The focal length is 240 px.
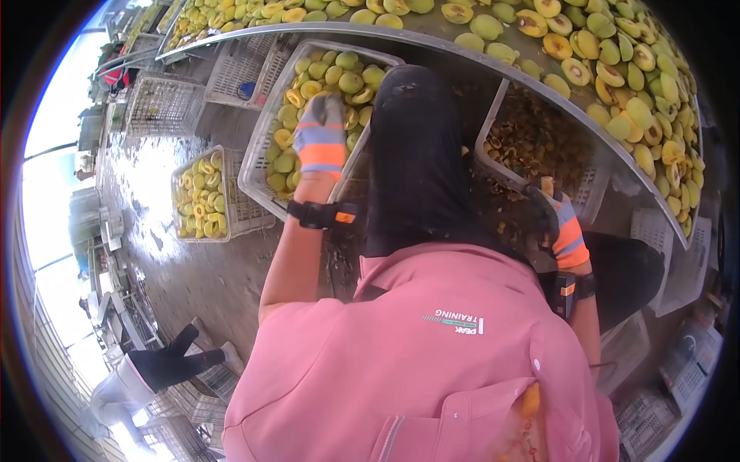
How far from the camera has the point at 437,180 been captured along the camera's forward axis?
330 mm

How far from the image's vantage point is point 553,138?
1.611 feet

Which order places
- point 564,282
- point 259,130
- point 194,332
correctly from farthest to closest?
point 194,332 > point 259,130 > point 564,282

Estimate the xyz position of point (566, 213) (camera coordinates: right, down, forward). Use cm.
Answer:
(29.4, -4.8, 27.6)

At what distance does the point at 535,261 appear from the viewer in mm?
743

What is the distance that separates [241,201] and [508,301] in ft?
3.024

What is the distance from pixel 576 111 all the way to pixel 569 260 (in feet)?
0.803

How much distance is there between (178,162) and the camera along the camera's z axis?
126.8 cm

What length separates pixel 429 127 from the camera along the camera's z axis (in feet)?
0.981

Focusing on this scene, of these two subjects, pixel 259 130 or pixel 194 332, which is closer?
pixel 259 130

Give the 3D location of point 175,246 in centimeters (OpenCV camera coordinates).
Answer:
(-170.1, 1.6, 147.5)

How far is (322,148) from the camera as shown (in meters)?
0.297

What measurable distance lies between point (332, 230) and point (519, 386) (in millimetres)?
879

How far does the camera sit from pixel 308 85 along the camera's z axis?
506 millimetres

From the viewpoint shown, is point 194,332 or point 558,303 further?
point 194,332

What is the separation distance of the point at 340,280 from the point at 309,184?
69.0cm

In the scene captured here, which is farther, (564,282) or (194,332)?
(194,332)

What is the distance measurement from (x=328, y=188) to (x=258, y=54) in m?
1.103

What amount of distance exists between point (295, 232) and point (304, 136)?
13.7 centimetres

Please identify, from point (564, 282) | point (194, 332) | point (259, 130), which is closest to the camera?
point (564, 282)

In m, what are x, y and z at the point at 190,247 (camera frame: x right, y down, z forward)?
(-1.365, 0.022, 1.356)

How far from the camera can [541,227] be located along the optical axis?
0.323 m

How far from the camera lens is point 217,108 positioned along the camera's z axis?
3.098ft
